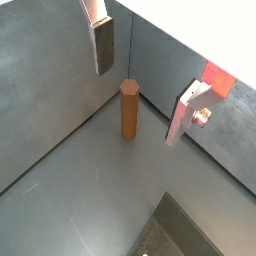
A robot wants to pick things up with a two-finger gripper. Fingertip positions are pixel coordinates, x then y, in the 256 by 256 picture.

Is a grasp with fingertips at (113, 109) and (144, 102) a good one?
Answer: Yes

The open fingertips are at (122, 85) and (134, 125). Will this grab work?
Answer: Yes

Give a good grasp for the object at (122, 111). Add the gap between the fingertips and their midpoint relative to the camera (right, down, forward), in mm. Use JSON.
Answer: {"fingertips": [[114, 103], [143, 104]], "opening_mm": 54, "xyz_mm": [7, -35, 289]}

